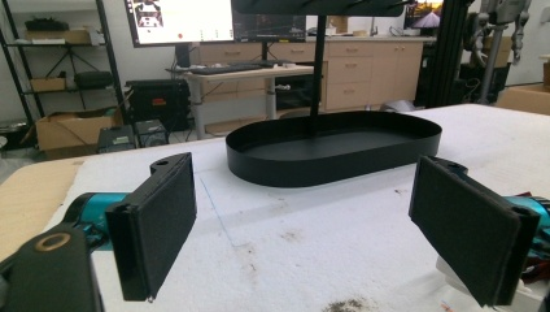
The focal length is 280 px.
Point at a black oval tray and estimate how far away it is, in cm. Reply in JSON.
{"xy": [300, 152], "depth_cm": 38.8}
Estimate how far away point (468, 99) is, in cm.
344.4
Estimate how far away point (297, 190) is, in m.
0.288
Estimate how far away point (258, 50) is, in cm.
261.8
